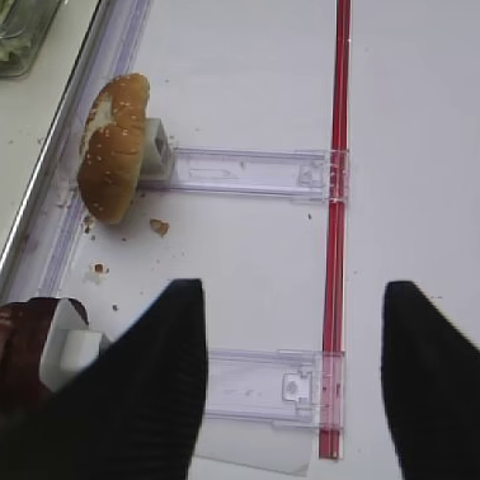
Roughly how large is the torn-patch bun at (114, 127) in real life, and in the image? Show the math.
Actual size ≈ 8.4 cm
Opposite edges: (102, 221), (121, 76)
Size in pixels = √((121 − 102)² + (221 − 76)²) = 146 px
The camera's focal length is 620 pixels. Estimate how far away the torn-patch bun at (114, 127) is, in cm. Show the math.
Depth = focal length × actual size ÷ size in pixels = 620 × 8.4 ÷ 146 = 35.7 cm
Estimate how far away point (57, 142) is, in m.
0.421
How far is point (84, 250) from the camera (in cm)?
37.5
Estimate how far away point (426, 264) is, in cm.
36.9
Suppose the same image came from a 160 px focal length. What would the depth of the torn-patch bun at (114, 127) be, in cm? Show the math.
Depth = focal length × actual size ÷ size in pixels = 160 × 8.4 ÷ 146 = 9.2 cm
